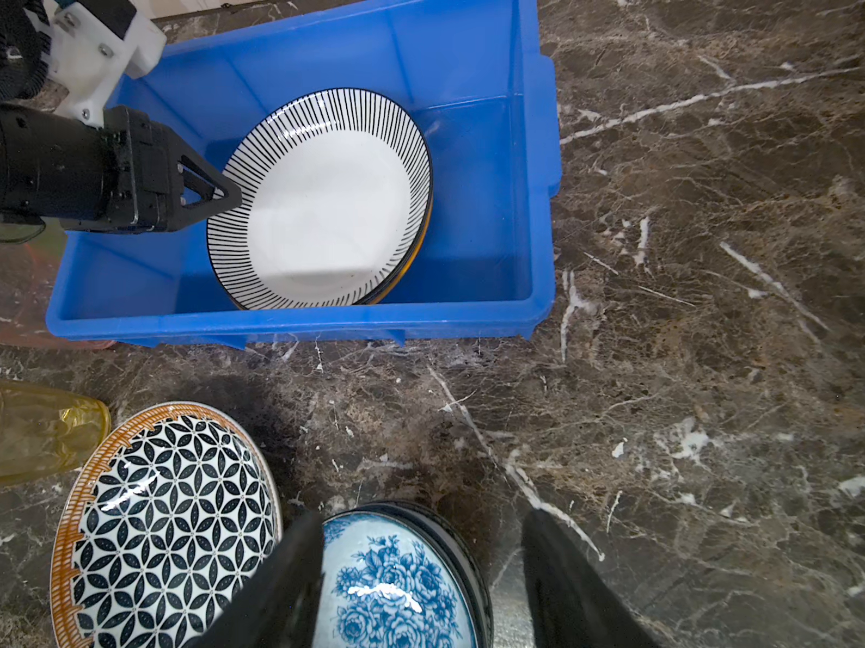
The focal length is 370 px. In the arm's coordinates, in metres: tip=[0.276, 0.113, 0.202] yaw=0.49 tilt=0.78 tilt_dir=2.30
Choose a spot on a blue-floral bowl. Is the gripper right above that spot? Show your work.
Blue-floral bowl: at (393, 588)
Spot straight below the gripper: (479, 471)
Offset right in the picture ≈ -0.054 m
Offset up in the picture ≈ -0.062 m
Picture right, in the arm's axes = (cos(yaw), sin(yaw)) = (cos(0.49), sin(0.49)) = (0.882, 0.471)
Picture up, in the arm's axes = (-sin(yaw), cos(yaw)) = (-0.471, 0.882)
Move = offset right × picture right + offset up × picture up = -0.054 × (0.882, 0.471) + (-0.062) × (-0.471, 0.882) = (-0.018, -0.080) m
New position = tip + move = (0.276, 0.113) + (-0.018, -0.080) = (0.258, 0.033) m
Length of the move = √((-0.018)² + (-0.080)²) = 0.082 m
Lined up (within 0.02 m)? 0.082 ≥ 0.02, so no
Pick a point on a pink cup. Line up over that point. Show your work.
Pink cup: at (9, 305)
Spot straight below the gripper: (479, 471)
Offset right in the picture ≈ -0.365 m
Offset up in the picture ≈ 0.120 m
Picture right, in the arm's axes = (cos(yaw), sin(yaw)) = (cos(0.49), sin(0.49)) = (0.882, 0.471)
Picture up, in the arm's axes = (-sin(yaw), cos(yaw)) = (-0.471, 0.882)
Move = offset right × picture right + offset up × picture up = -0.365 × (0.882, 0.471) + 0.120 × (-0.471, 0.882) = (-0.378, -0.066) m
New position = tip + move = (0.276, 0.113) + (-0.378, -0.066) = (-0.102, 0.047) m
Length of the move = √((-0.378)² + (-0.066)²) = 0.384 m
Lined up before moving (within 0.02 m)? 0.384 ≥ 0.02, so no
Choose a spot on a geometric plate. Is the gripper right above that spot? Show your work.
Geometric plate: at (167, 509)
Spot straight below the gripper: (479, 471)
Offset right in the picture ≈ -0.268 m
Offset up in the picture ≈ -0.033 m
Picture right, in the arm's axes = (cos(yaw), sin(yaw)) = (cos(0.49), sin(0.49)) = (0.882, 0.471)
Picture up, in the arm's axes = (-sin(yaw), cos(yaw)) = (-0.471, 0.882)
Move = offset right × picture right + offset up × picture up = -0.268 × (0.882, 0.471) + (-0.033) × (-0.471, 0.882) = (-0.221, -0.155) m
New position = tip + move = (0.276, 0.113) + (-0.221, -0.155) = (0.055, -0.042) m
Length of the move = √((-0.221)² + (-0.155)²) = 0.270 m
Lined up (within 0.02 m)? 0.270 ≥ 0.02, so no
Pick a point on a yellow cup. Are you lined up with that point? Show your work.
Yellow cup: at (4, 436)
Spot straight below the gripper: (479, 471)
Offset right in the picture ≈ -0.339 m
Offset up in the picture ≈ 0.025 m
Picture right, in the arm's axes = (cos(yaw), sin(yaw)) = (cos(0.49), sin(0.49)) = (0.882, 0.471)
Picture up, in the arm's axes = (-sin(yaw), cos(yaw)) = (-0.471, 0.882)
Move = offset right × picture right + offset up × picture up = -0.339 × (0.882, 0.471) + 0.025 × (-0.471, 0.882) = (-0.311, -0.138) m
New position = tip + move = (0.276, 0.113) + (-0.311, -0.138) = (-0.035, -0.025) m
Length of the move = √((-0.311)² + (-0.138)²) = 0.340 m
Lined up (within 0.02 m)? 0.340 ≥ 0.02, so no
